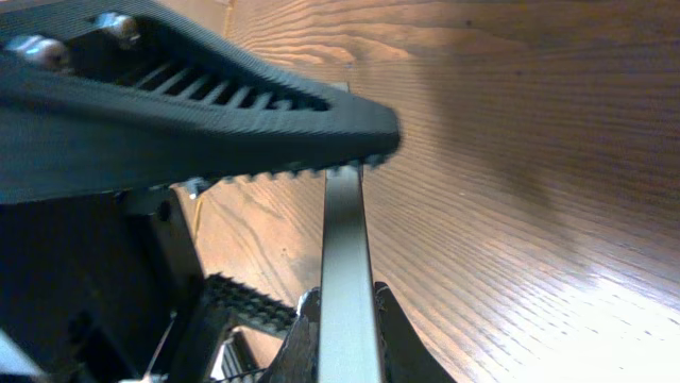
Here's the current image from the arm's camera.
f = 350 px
Operator: the spot at pixel (679,128) further than 20 centimetres from cam
Options: Yes | No
Robot: No
Operator: Compute the depth of the spot at pixel (264,280) in camera coordinates.
Options: 44 centimetres | 15 centimetres | 26 centimetres | 76 centimetres
Robot: 44 centimetres
Operator: How far does the spot at pixel (88,71) lie from the point of view of this shot?
Options: 12 centimetres | 7 centimetres
Robot: 7 centimetres
Operator: How far away from the viewer does the spot at pixel (230,103) sit?
Options: 4 centimetres | 14 centimetres | 7 centimetres | 26 centimetres
Robot: 7 centimetres
Operator: Depth check: is the spot at pixel (610,237) in front of the spot at pixel (360,215) from the camera's point of view?
Options: No | Yes
Robot: No
